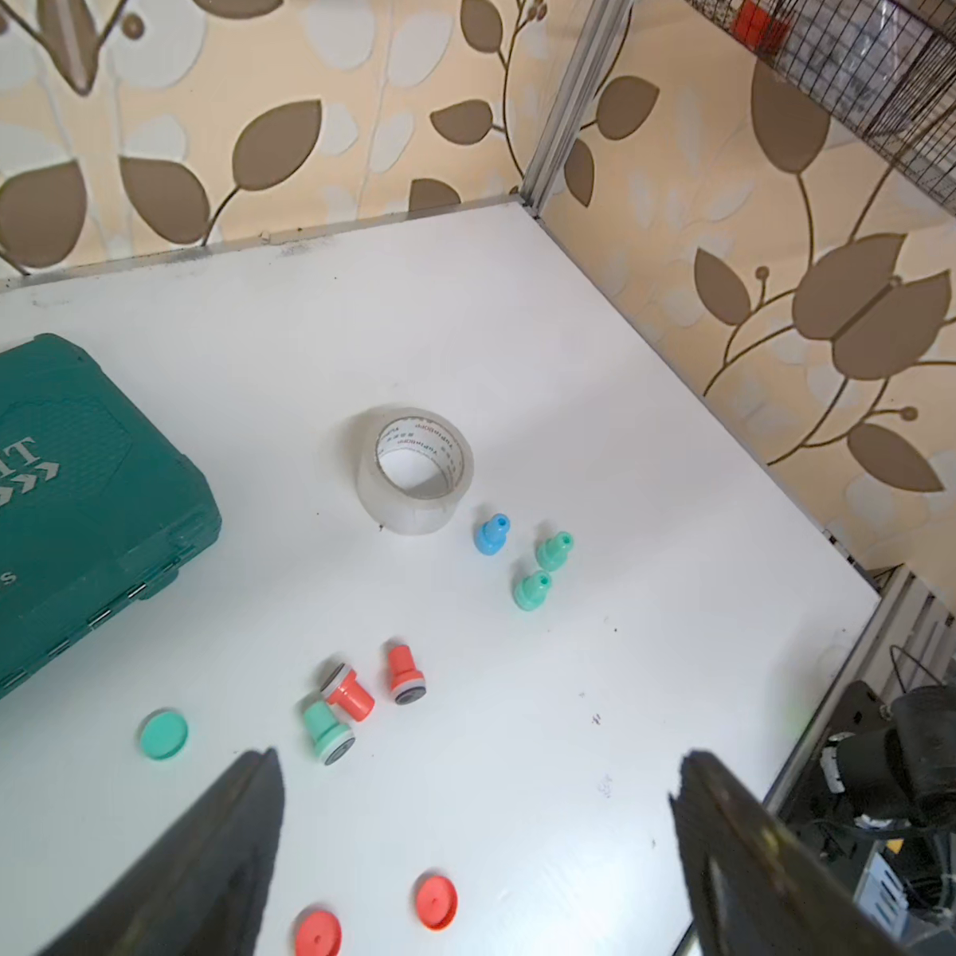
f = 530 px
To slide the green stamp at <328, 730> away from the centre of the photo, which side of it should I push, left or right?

Right.

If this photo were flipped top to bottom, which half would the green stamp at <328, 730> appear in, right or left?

Left.

